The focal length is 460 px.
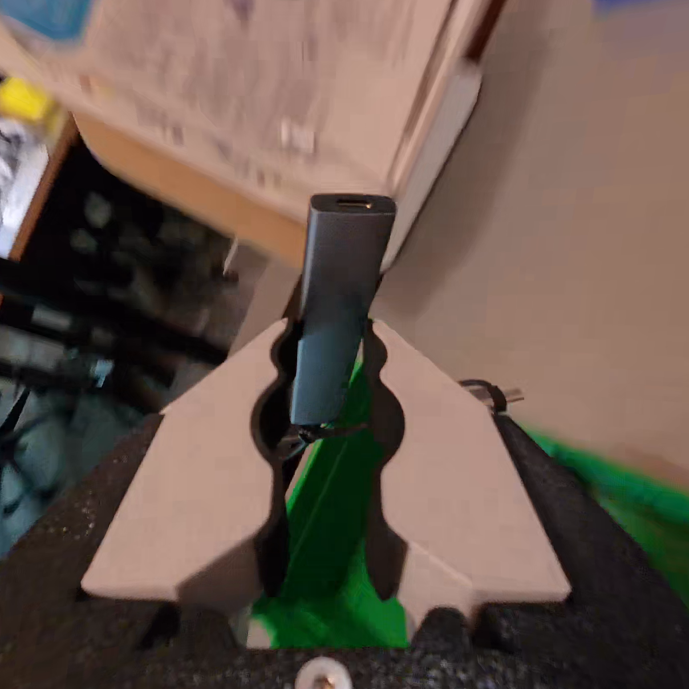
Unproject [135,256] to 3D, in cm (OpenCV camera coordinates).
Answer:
(-94.9, -39.3, 205.9)

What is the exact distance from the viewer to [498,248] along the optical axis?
0.422 metres

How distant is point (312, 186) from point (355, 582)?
1.092ft

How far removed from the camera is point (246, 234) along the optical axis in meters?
0.343

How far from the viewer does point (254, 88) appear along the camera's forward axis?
335 mm

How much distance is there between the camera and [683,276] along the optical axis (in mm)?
336

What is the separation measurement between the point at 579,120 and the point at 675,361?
0.738ft

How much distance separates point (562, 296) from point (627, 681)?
0.361 meters

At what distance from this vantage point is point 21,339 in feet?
9.190

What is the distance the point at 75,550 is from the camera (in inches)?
2.56

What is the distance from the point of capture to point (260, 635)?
0.428 meters

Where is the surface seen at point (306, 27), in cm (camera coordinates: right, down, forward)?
(-2.9, -22.7, 34.5)

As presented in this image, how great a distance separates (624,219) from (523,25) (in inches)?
9.65

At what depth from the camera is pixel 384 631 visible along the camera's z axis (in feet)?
1.201

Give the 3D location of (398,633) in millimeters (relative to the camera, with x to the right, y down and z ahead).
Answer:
(43, 235, 360)

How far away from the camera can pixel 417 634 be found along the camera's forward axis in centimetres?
5.6
